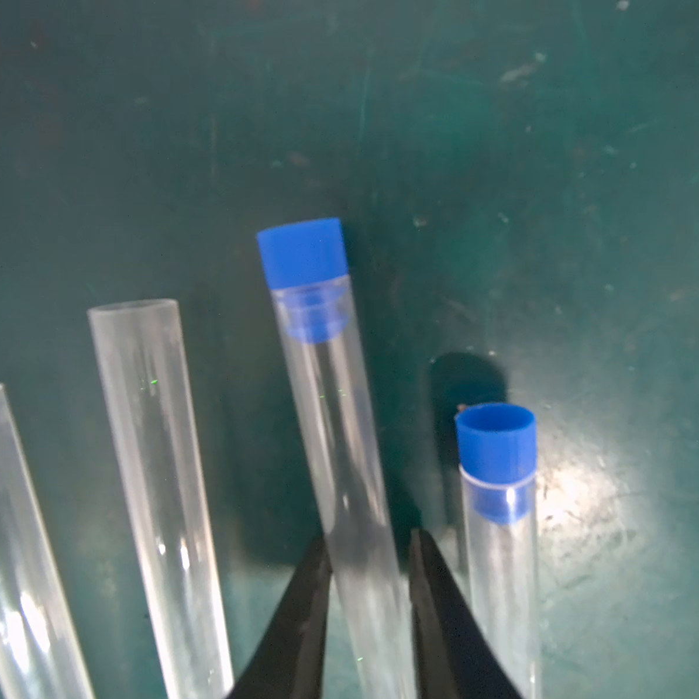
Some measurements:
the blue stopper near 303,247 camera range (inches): 2.7
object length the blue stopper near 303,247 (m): 0.015
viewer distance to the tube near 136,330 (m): 0.076
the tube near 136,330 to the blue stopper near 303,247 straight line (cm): 3.7
